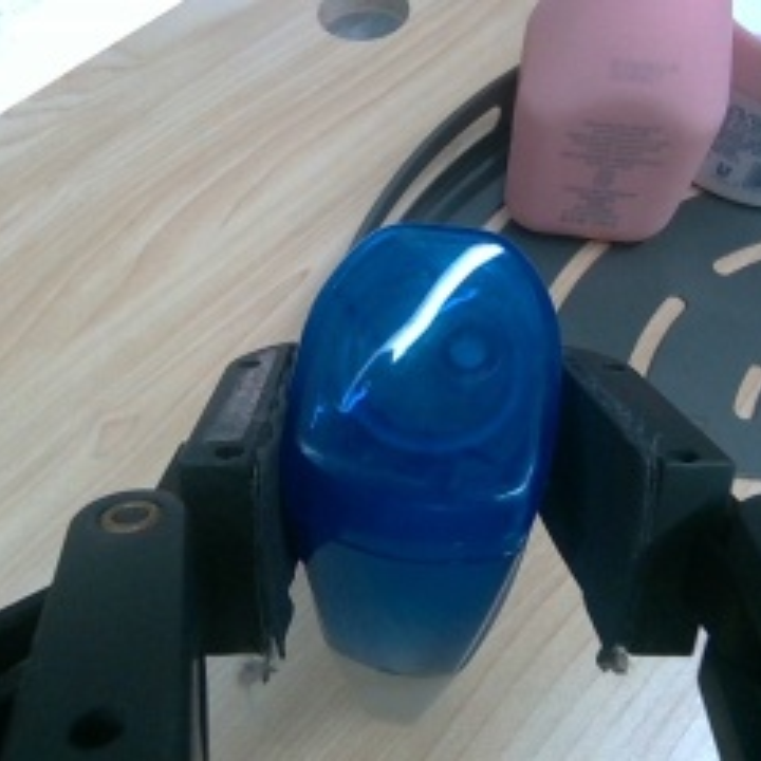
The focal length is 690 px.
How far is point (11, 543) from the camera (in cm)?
24.3
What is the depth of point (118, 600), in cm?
6.0
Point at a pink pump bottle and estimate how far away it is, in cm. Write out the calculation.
Location: (626, 58)
Opposite edges: (515, 120), (721, 120)
Span in the image = 721 − 515 = 206 px
Actual span ≈ 6.8 cm
Depth = focal length × actual span / span in the image = 690 × 6.8 / 206 = 22.8 cm
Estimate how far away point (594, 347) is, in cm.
26.8
